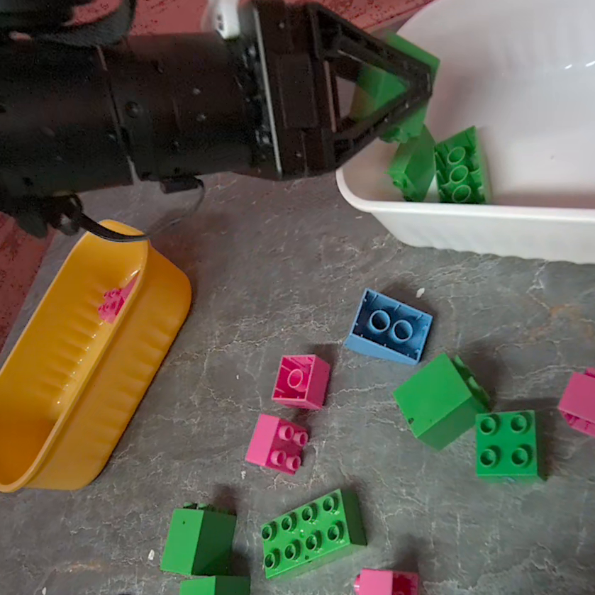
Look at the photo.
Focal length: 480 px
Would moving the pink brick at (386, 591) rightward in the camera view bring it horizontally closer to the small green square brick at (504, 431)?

yes

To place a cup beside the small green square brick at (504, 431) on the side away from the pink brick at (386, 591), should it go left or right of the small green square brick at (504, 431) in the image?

right

